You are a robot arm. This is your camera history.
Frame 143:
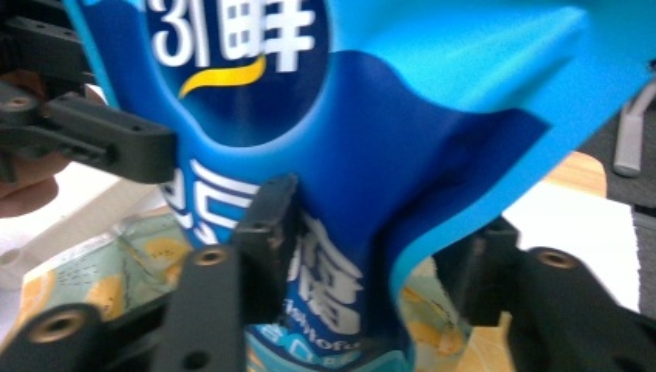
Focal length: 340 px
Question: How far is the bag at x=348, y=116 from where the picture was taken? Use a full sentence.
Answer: From where the picture was taken, the bag at x=348, y=116 is about 3.2 inches away.

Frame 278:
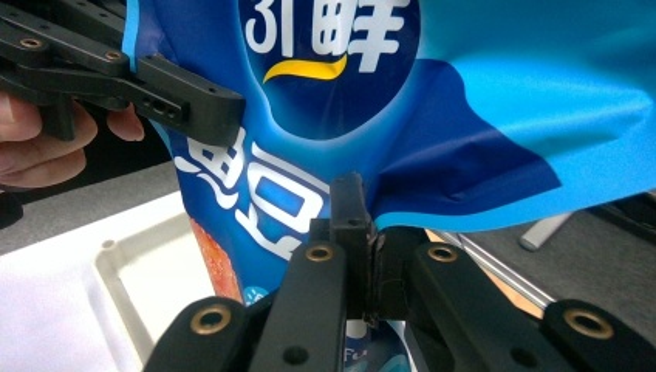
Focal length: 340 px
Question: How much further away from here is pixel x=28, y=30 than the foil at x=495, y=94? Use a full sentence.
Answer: In this image, pixel x=28, y=30 is behind the foil at x=495, y=94 by roughly 1.7 inches.

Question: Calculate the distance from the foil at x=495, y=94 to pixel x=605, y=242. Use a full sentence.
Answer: Measured point to point, the foil at x=495, y=94 and pixel x=605, y=242 are 69.1 inches apart.

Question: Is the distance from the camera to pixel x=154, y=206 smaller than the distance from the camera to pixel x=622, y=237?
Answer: yes

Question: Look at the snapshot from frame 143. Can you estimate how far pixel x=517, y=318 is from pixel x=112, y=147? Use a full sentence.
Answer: From pixel x=112, y=147 to pixel x=517, y=318 it is 5.0 inches.

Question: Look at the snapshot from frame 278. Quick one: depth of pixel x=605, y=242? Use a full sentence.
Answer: From the look of it, pixel x=605, y=242 is 55.0 inches from the camera.

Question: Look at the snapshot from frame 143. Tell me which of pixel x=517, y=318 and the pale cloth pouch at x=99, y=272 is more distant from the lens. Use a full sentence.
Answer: Between pixel x=517, y=318 and the pale cloth pouch at x=99, y=272, the one lying at greater depth is the pale cloth pouch at x=99, y=272.

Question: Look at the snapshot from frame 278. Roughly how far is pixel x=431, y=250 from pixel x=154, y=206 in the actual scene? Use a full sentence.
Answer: Pixel x=431, y=250 and pixel x=154, y=206 sit about 19.7 inches from each other.

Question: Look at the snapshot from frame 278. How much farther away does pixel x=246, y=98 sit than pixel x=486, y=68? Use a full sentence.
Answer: Behind pixel x=486, y=68, at a greater camera distance, sits pixel x=246, y=98, by 1.4 inches.

